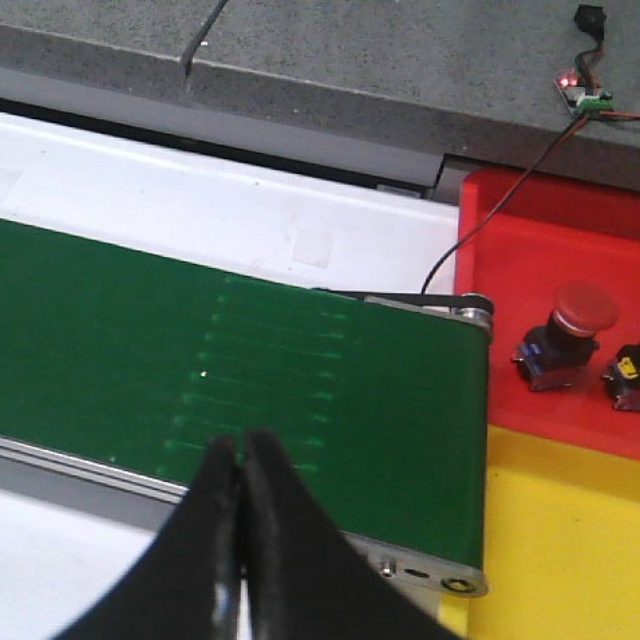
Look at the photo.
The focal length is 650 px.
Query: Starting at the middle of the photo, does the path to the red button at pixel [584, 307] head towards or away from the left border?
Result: away from
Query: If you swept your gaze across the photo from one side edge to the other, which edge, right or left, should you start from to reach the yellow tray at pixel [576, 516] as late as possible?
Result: left
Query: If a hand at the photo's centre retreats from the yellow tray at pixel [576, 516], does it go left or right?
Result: left
